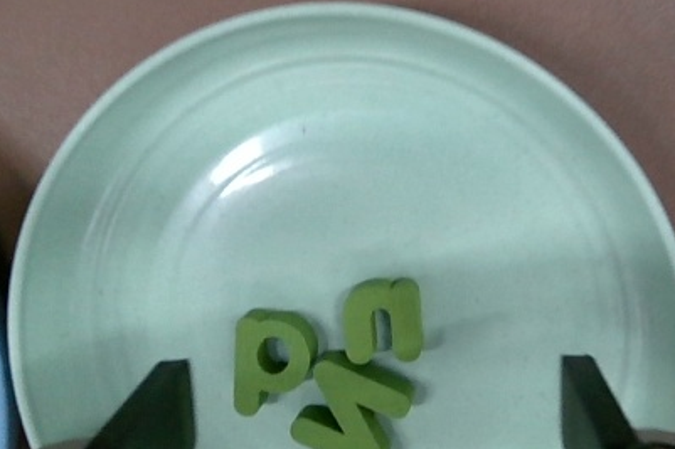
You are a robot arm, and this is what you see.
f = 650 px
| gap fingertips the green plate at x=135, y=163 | 10 cm |
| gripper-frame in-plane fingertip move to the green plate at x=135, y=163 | 8 cm to the left and 5 cm up |
